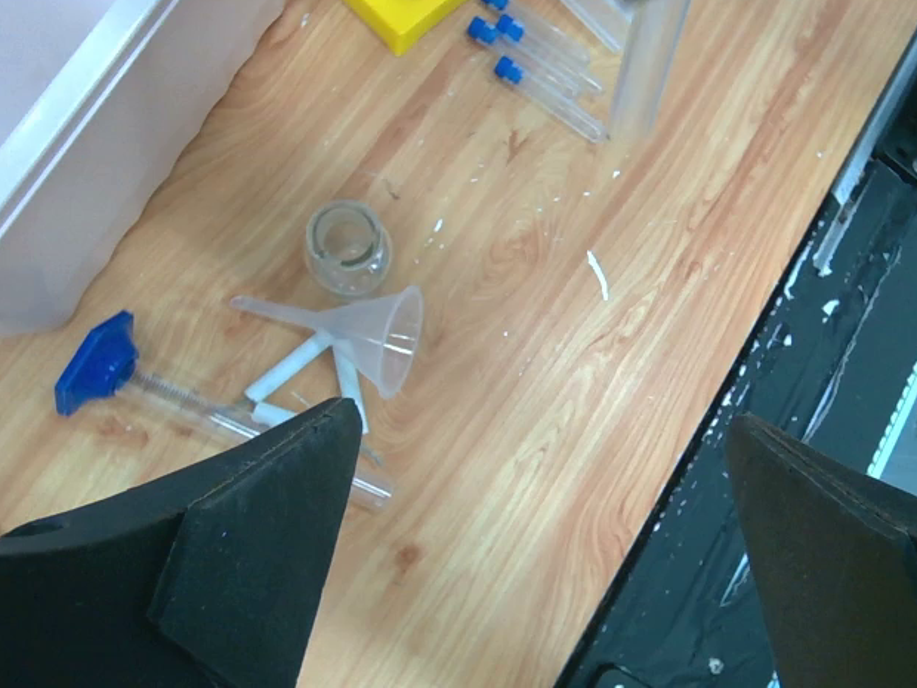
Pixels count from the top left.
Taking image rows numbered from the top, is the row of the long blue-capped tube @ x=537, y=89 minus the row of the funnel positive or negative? negative
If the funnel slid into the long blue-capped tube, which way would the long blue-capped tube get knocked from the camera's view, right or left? right
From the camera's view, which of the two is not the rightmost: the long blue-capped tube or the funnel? the funnel
